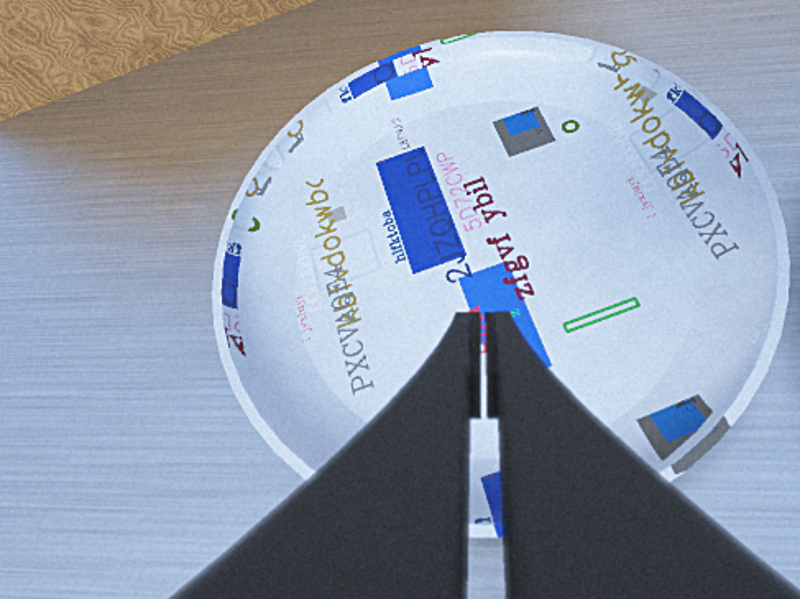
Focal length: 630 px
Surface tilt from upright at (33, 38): 0 degrees
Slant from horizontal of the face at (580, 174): 0 degrees
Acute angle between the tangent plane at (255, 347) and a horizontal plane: 35 degrees
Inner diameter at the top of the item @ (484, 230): 19.5 centimetres
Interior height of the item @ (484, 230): 1.7 centimetres
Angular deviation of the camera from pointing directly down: 28 degrees
